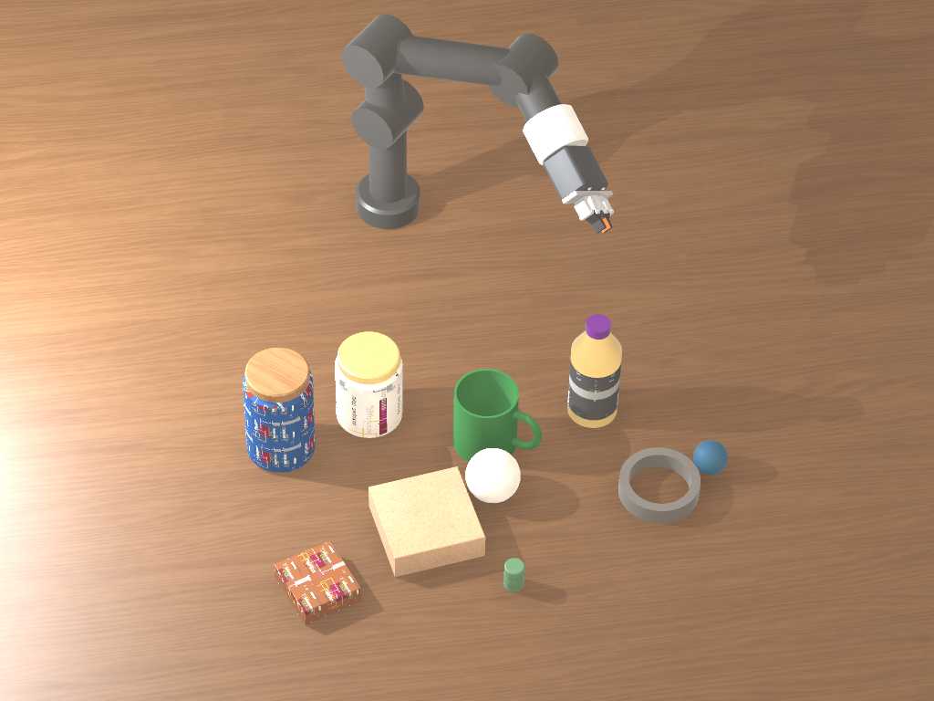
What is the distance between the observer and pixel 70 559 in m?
3.536

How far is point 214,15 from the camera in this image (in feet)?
13.663

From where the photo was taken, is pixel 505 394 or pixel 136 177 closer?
pixel 505 394

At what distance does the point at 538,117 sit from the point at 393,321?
1.075 ft

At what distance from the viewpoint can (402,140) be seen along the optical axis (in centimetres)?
380.9

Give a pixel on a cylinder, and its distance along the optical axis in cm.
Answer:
(513, 575), 348.9 cm

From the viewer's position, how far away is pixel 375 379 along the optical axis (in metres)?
3.581

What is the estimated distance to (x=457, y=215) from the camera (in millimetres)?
3918

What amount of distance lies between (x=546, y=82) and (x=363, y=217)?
33.6 cm

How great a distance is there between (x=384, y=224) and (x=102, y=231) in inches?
14.57

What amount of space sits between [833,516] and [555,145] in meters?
0.573

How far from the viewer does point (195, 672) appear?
11.262 feet

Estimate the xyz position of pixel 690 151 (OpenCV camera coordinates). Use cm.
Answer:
(30.3, -26.9, 400.5)

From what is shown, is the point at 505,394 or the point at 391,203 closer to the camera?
the point at 505,394

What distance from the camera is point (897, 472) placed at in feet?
11.958

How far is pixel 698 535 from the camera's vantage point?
3.576m

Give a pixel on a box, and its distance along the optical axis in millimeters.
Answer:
[317, 582], 3487 millimeters

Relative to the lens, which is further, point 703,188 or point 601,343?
point 703,188

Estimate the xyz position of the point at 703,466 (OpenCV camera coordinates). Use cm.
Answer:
(28.9, 14.2, 361.2)
